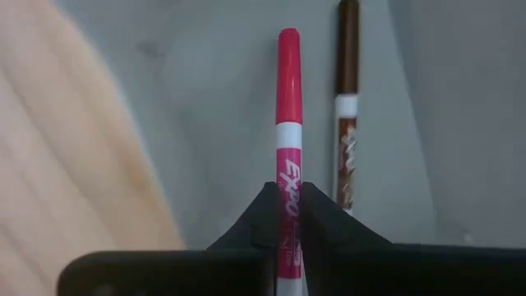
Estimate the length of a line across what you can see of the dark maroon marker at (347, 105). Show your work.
Actual size ≈ 1.1 cm
Edge pixels: (335, 105), (357, 105)
Size in pixels = 357 − 335 = 22 px
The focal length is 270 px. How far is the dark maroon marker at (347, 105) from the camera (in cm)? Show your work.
Depth = focal length × actual size / size in pixels = 270 × 1.1 / 22 = 13.5 cm
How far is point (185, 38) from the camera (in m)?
0.130
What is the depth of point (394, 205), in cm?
15.8
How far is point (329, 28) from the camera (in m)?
0.142
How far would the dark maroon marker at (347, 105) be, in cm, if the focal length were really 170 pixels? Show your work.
Depth = focal length × actual size / size in pixels = 170 × 1.1 / 22 = 8.5 cm
